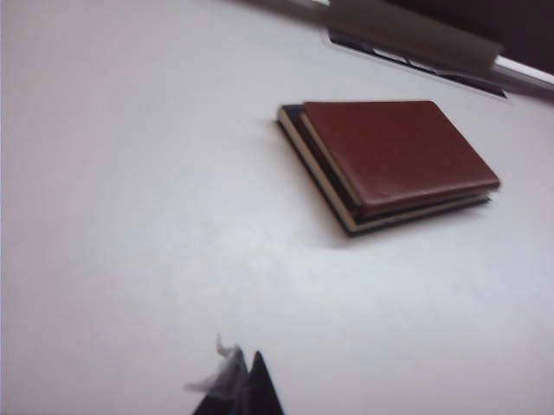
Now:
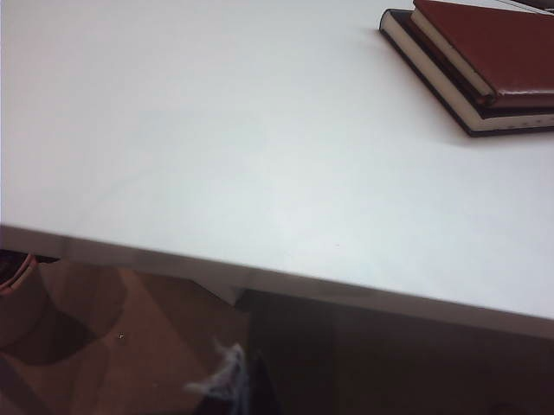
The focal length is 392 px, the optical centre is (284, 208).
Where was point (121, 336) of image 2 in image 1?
hidden
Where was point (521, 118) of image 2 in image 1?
[391, 217]
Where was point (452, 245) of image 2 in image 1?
[321, 361]
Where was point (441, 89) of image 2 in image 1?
[326, 190]
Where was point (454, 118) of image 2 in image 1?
[336, 217]
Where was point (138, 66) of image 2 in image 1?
[30, 200]
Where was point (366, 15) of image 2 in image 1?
[266, 103]
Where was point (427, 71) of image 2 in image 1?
[315, 171]
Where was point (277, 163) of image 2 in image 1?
[167, 298]
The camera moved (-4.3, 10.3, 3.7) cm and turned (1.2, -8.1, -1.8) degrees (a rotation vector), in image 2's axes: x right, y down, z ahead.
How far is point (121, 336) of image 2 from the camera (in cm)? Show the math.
In image 1: hidden, so can't triangulate
Depth ~ 88.0 cm
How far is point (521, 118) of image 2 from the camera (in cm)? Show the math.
In image 1: (391, 217)
Lens distortion: small
With the camera's turn undone = (391, 217) rotated by (-1.2, 8.1, 1.8) degrees = (453, 230)
Disparity in y = 230 - 118 = 112 px
Pixels from centre = 230 - 208 = 22 px
Depth = (focal length * move down - pixels from centre * move ahead) / disparity = (392 * 10.3 - 22 * 3.7) / 112 = (4037.6 - 81.4) / 112 = 3956.2 / 112 = 35.3 cm
